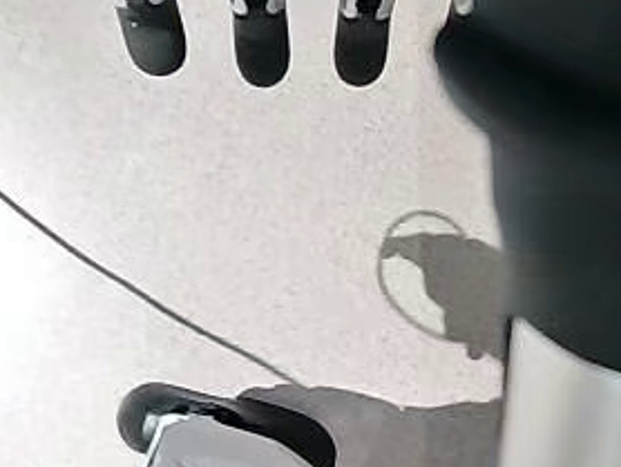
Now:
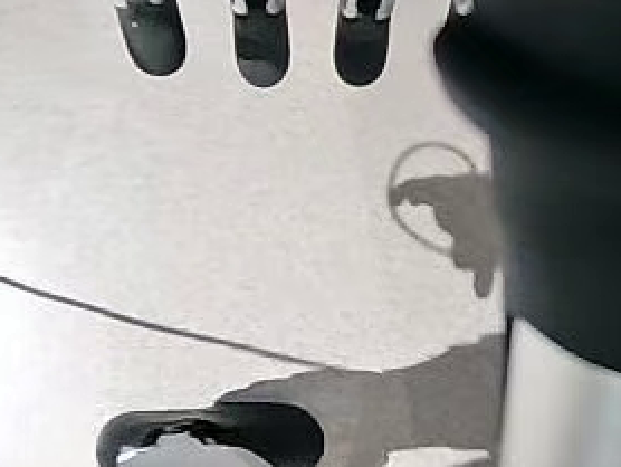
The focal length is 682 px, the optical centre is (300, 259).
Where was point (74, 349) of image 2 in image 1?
[117, 317]
